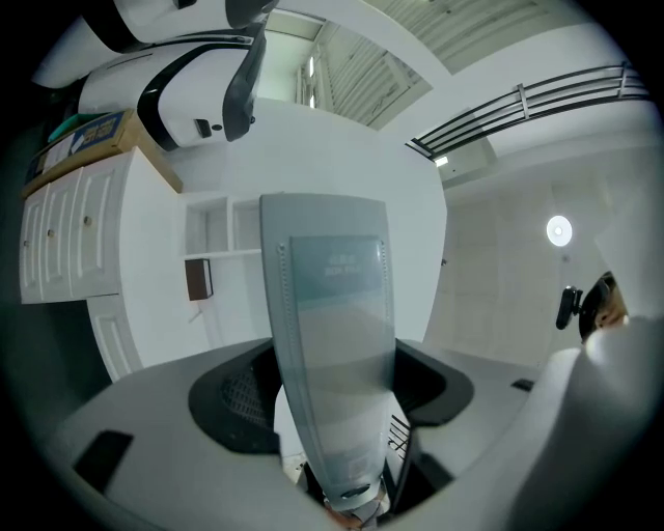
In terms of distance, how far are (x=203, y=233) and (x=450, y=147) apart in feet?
10.358

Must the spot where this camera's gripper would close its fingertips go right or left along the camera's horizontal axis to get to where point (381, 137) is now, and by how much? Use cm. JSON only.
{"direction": "right", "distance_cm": 52.6}

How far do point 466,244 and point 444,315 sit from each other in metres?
2.034

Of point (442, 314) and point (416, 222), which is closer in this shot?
point (416, 222)

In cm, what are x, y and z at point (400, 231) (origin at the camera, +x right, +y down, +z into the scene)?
(68.2, -33.4, 149.4)

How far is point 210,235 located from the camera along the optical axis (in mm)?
753

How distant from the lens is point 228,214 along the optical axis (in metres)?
0.615

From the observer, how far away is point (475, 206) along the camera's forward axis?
2.824m

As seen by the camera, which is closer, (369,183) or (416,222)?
(369,183)

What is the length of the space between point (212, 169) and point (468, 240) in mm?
4653

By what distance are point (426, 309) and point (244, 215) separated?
2126 mm

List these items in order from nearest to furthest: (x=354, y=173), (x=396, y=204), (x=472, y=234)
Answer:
(x=354, y=173), (x=396, y=204), (x=472, y=234)

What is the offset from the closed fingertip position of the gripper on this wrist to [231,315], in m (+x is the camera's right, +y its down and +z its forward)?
(-0.605, 0.248, 0.695)

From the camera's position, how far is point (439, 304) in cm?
391.3

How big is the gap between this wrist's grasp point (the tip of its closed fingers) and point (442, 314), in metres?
5.000

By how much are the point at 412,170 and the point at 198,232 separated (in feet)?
7.297

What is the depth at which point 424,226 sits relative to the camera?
1.730 m

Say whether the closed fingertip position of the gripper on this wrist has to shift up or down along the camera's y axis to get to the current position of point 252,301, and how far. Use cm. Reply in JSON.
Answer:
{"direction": "down", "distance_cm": 16.7}

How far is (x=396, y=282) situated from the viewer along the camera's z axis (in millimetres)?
1450

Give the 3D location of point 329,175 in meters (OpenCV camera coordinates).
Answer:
(-0.031, -0.693, 1.122)

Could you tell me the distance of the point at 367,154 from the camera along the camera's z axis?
1319 millimetres

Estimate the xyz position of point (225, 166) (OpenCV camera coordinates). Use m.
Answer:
(-0.678, -0.620, 0.776)

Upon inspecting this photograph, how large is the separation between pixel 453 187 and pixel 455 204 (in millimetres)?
480

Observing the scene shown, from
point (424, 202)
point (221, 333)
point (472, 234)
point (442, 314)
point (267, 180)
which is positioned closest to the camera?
point (221, 333)

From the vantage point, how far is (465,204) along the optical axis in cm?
305.9

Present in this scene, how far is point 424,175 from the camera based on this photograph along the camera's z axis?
1.816 m

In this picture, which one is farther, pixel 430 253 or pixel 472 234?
pixel 472 234
